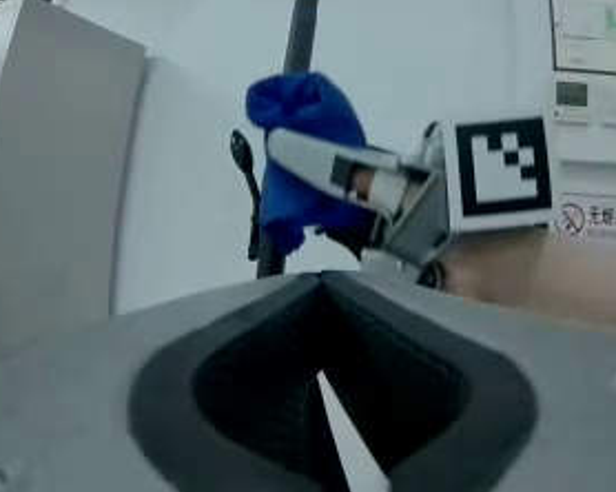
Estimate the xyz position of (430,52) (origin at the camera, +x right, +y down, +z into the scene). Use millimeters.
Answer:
(268, -396, 596)

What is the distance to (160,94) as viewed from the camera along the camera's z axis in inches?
34.62

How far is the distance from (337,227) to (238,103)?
0.672 m

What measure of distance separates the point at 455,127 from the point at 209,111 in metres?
0.798

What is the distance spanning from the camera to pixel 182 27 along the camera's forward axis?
2.692ft

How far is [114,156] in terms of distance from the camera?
2.924ft

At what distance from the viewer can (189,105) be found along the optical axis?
844 mm

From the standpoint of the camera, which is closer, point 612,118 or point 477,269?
point 477,269

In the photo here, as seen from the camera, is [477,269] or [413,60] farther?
[413,60]

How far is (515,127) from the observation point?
0.154 metres

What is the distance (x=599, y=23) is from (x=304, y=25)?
665mm

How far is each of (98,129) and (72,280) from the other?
43.4cm

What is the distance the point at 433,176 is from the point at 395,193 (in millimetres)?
30

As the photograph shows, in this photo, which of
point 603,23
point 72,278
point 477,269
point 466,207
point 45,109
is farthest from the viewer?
point 72,278

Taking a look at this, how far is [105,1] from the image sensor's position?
0.953 metres

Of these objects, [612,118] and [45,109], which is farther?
[45,109]

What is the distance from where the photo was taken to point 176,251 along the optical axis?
3.044 ft

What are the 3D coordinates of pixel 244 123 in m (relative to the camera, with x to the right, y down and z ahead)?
(-0.162, -0.298, 0.787)

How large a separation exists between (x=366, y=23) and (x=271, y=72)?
0.873 ft

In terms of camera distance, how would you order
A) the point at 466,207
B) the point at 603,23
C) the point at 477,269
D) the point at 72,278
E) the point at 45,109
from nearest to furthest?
the point at 466,207
the point at 477,269
the point at 603,23
the point at 45,109
the point at 72,278

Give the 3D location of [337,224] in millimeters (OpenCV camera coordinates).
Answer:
(21, -14, 238)

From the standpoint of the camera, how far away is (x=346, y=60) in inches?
26.20

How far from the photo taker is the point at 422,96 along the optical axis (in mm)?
625
